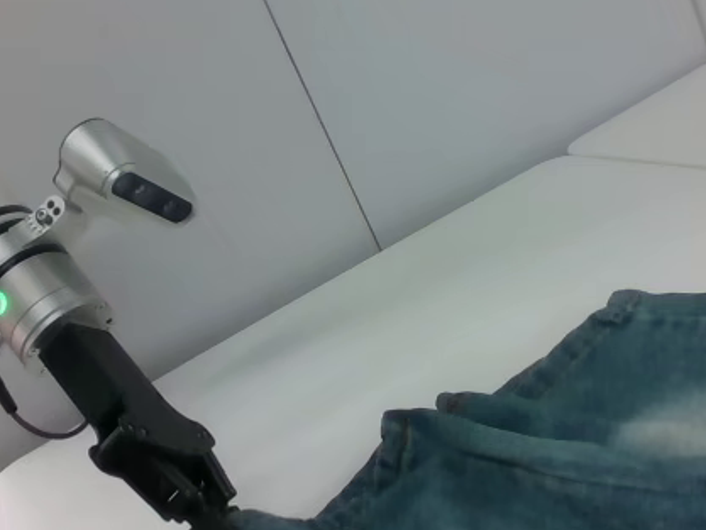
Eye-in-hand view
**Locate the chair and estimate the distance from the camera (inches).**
Chair not visible

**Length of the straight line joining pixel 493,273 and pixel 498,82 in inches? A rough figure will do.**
10 in

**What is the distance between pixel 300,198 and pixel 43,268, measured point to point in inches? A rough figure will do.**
15 in

